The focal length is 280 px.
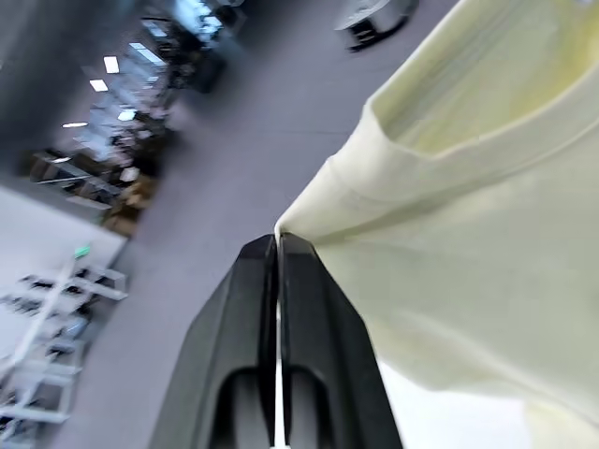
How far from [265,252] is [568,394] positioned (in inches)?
7.96

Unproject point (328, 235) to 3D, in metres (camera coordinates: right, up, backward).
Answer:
(0.010, 0.001, -0.092)

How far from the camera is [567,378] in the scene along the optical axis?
0.16 meters

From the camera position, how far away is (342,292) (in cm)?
6.8

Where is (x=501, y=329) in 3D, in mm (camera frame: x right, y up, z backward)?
(109, -50, -154)

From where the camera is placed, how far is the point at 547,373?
160 millimetres

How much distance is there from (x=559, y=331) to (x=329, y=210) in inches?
6.30

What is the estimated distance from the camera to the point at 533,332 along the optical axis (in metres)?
0.15

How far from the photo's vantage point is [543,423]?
0.595ft

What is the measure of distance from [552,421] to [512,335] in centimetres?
8.0

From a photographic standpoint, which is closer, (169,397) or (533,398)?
(169,397)

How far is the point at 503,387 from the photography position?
0.18 m

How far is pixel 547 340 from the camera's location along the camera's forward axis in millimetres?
155

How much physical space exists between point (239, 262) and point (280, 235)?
0.55 inches

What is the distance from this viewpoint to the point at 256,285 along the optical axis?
0.07m
